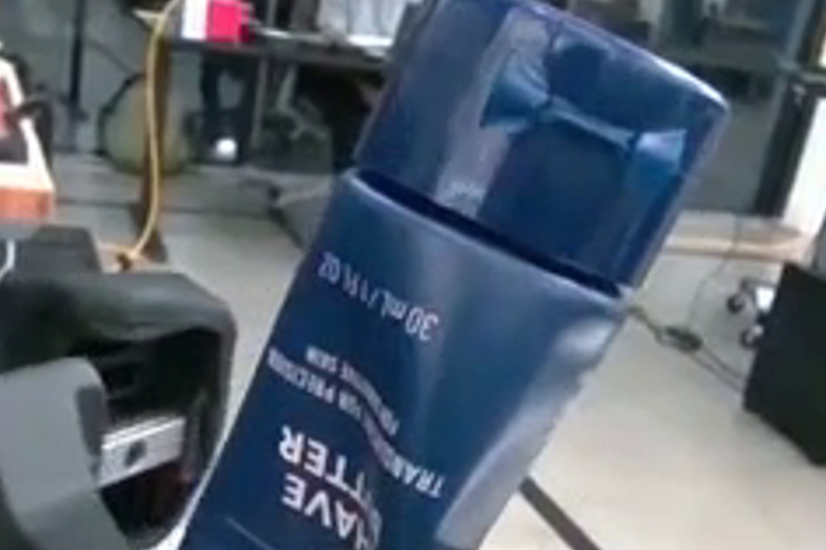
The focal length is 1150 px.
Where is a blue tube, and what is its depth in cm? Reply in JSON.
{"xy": [509, 194], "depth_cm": 9.8}
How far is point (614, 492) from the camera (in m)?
2.975
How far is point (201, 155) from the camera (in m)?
4.753
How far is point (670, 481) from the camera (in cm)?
309.1
